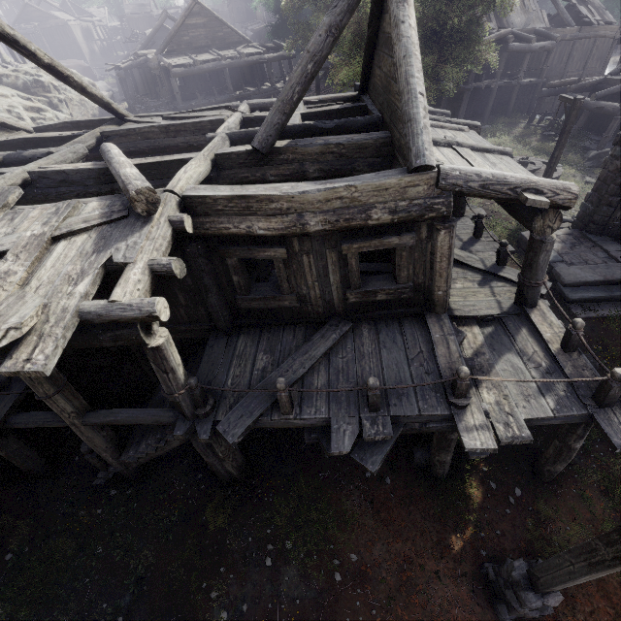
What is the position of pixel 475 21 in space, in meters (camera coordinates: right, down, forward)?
(8.30, -14.49, 15.59)

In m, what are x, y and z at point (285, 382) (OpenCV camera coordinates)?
(-0.41, 1.21, 5.19)

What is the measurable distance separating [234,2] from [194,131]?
69141 millimetres

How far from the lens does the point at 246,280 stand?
263 inches

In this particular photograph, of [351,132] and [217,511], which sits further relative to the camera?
[351,132]

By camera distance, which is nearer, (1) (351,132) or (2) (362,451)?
(2) (362,451)

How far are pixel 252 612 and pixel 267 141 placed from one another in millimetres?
9408

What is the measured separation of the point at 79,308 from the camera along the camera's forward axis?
13.3 ft

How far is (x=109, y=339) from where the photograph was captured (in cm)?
445

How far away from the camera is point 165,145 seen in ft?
35.0

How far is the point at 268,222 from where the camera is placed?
18.3 feet

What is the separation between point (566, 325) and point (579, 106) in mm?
9205

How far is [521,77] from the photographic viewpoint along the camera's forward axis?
81.4 feet

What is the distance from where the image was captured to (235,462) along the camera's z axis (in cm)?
688

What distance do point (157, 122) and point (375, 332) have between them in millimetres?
10678

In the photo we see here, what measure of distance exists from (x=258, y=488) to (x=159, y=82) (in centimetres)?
3400

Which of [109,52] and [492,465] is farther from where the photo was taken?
[109,52]

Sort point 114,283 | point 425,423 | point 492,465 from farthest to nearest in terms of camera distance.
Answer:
point 492,465
point 114,283
point 425,423

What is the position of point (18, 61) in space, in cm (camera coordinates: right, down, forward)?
(-2745, -2343, 2923)

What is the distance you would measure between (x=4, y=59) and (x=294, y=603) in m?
39.3

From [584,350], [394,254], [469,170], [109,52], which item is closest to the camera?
[469,170]

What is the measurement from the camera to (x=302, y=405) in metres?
5.68

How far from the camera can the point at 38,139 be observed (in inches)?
423
